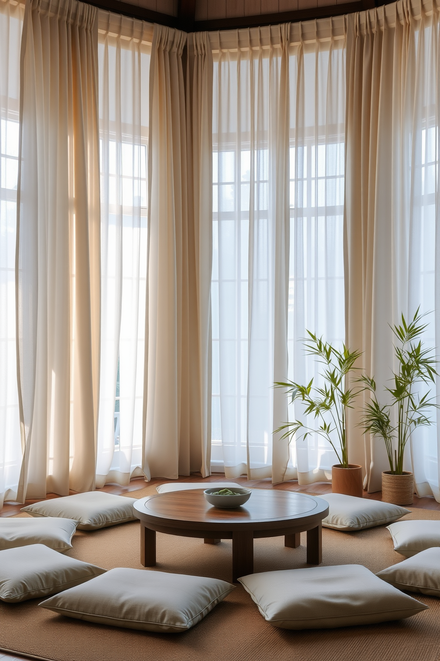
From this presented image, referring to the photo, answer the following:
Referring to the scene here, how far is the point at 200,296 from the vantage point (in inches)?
201

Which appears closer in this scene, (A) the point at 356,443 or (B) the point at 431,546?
(B) the point at 431,546

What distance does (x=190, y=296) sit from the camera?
5.22 m

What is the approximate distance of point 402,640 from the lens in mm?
2139

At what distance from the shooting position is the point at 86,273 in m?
4.50

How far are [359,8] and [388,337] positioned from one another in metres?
2.63

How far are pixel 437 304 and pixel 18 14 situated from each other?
142 inches

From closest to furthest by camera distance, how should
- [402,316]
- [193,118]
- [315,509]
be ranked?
[315,509]
[402,316]
[193,118]

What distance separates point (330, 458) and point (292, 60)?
3261mm

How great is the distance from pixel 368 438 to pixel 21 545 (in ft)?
8.88

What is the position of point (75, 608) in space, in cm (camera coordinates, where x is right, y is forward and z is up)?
(-54, 227, -104)

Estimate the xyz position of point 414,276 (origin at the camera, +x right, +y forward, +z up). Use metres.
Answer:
(1.43, 4.43, 0.39)

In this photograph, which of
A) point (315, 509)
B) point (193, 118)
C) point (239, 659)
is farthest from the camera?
point (193, 118)

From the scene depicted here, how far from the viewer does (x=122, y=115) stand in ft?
16.0

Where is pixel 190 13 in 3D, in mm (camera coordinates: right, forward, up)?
(-251, 5215, 2729)

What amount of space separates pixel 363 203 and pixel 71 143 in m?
2.28

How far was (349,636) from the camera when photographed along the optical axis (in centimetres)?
216

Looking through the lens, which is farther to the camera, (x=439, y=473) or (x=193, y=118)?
(x=193, y=118)

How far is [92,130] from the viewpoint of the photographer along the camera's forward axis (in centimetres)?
465

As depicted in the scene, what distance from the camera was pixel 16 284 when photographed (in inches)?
162

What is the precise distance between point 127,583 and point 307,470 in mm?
2628

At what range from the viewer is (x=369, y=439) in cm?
462

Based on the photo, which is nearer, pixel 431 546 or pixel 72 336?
pixel 431 546
